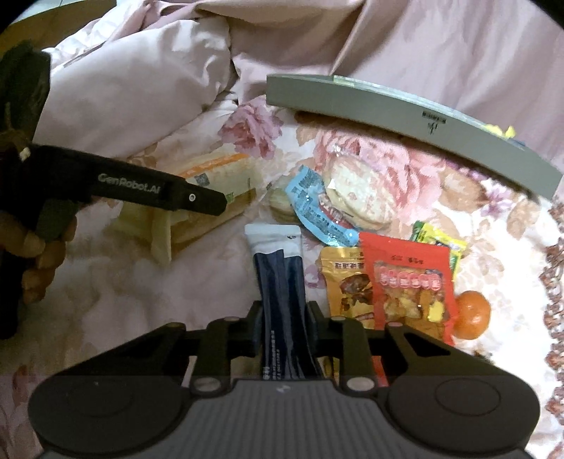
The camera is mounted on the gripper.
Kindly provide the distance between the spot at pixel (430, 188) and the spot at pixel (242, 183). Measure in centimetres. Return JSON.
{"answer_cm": 18.3}
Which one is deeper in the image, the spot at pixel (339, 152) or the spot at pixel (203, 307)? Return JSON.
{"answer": "spot at pixel (339, 152)"}
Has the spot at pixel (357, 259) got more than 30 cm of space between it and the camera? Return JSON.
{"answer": false}
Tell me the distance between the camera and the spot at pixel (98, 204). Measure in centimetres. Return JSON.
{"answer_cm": 23.1}
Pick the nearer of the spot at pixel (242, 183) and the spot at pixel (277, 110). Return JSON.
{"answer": "spot at pixel (242, 183)"}
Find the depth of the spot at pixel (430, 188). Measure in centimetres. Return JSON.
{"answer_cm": 23.0}
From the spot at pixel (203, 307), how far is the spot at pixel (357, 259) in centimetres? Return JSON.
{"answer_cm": 11.6}
